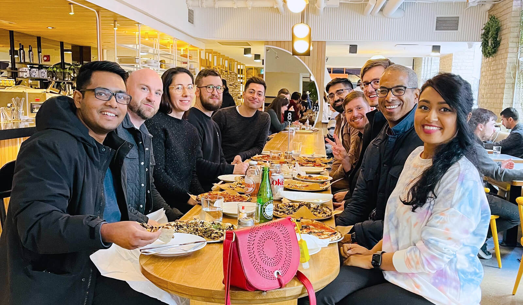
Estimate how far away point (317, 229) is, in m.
1.77
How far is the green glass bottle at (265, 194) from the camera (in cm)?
194.6
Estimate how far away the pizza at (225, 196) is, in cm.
226.4
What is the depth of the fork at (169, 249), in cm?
148.5
